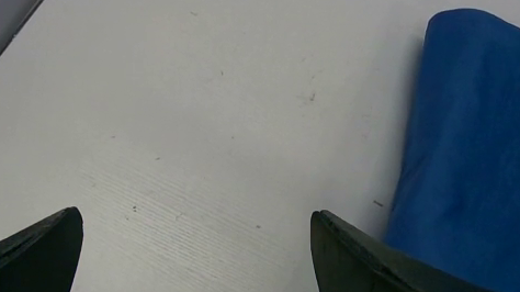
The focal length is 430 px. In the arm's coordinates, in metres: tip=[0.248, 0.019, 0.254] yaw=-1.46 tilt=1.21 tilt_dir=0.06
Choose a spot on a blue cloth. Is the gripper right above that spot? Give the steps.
Blue cloth: at (478, 210)
Where the gripper would land: (169, 273)
Error right in the image ≈ 0.248 m
Error up in the image ≈ 0.050 m
Image right, in the arm's axes = (cos(yaw), sin(yaw)) = (cos(-1.46), sin(-1.46)) = (0.111, -0.994)
Image up, in the arm's axes = (-sin(yaw), cos(yaw)) = (0.994, 0.111)
Move = error right · image right + error up · image up = 0.248 · (0.111, -0.994) + 0.050 · (0.994, 0.111) = (0.077, -0.241) m
Target = tip + move = (0.248, 0.019) + (0.077, -0.241) = (0.325, -0.222) m
Distance to move = √(0.077² + (-0.241)²) = 0.253 m
Lined up (within 0.02 m)? 0.253 ≥ 0.02, so no
